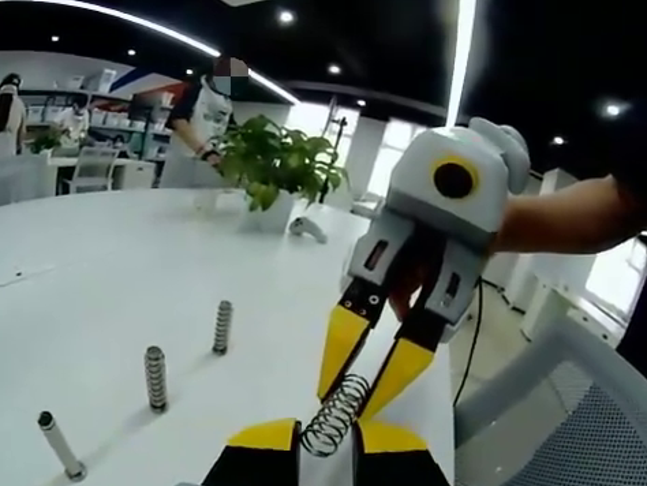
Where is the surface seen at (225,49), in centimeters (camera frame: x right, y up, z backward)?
(-166.2, 339.0, -395.8)

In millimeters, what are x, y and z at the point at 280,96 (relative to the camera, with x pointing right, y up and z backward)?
(-843, 2902, -5112)

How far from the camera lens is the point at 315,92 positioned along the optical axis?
507.2 centimetres

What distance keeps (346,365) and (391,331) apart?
30.6 cm

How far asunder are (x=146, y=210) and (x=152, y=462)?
2.574 ft

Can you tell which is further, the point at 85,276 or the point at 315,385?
the point at 85,276

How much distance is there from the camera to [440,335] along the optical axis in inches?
5.40

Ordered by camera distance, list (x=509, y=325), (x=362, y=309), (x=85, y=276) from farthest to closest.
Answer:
(x=509, y=325)
(x=85, y=276)
(x=362, y=309)

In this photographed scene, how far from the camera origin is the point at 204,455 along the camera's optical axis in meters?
0.146

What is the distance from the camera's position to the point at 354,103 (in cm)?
500.8

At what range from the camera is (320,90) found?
5.018 meters

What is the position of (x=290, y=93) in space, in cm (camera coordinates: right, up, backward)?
(-65.8, 293.9, -508.5)

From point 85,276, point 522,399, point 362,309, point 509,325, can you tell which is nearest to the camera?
point 362,309

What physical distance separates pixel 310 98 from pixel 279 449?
5.887 m

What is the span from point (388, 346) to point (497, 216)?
0.264 metres

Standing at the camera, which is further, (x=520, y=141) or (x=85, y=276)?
(x=85, y=276)

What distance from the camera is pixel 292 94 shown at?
5.132 meters

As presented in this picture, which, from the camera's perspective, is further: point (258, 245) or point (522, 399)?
point (258, 245)

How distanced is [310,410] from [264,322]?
148 millimetres

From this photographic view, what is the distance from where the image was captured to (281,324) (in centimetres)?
35.5

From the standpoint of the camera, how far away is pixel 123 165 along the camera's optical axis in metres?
2.333

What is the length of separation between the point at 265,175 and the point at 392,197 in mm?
626

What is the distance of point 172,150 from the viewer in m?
1.369
